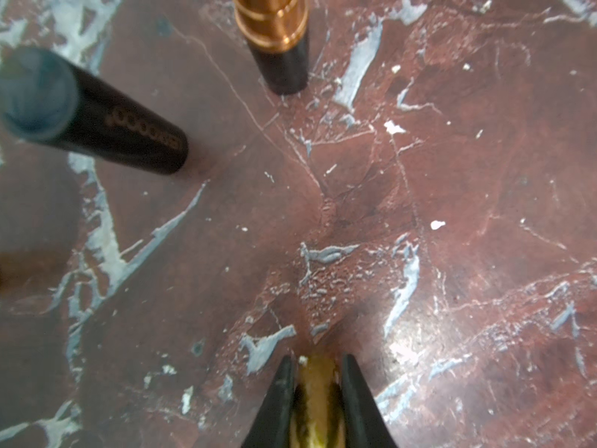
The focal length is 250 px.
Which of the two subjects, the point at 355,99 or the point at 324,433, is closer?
the point at 324,433

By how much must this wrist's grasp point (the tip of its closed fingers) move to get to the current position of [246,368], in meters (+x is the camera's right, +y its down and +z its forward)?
(-0.029, 0.006, 0.011)

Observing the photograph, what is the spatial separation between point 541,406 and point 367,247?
0.10 m

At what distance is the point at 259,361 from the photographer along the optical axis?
0.11 meters

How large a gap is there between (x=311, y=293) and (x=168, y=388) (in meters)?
0.07

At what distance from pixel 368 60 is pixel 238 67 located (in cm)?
5.2

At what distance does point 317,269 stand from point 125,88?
104 millimetres

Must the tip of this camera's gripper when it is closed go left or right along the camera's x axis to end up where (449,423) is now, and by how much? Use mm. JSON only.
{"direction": "right", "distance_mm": 55}

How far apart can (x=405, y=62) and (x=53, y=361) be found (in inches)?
7.31

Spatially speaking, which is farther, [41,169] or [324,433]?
[41,169]

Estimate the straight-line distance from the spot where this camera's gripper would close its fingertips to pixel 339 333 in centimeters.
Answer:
1.4

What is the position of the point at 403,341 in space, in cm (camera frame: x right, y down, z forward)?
(4.4, 4.5, 10.0)

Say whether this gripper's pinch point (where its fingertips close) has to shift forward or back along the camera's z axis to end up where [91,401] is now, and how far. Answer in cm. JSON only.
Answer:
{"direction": "forward", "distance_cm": 1.7}

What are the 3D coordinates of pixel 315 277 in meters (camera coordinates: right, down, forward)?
(0.007, 0.021, 0.103)

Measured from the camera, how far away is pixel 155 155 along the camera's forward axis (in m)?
0.09

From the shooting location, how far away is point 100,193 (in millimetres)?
109

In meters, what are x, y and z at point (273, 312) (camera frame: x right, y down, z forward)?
(-0.010, 0.034, 0.105)

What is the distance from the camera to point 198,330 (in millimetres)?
108

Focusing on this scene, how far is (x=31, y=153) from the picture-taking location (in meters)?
0.11

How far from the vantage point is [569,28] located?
0.09 m

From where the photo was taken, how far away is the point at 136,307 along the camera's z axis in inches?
4.32

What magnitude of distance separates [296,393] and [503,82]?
131mm

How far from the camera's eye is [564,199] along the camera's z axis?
93 millimetres

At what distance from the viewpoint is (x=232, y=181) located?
0.10 metres
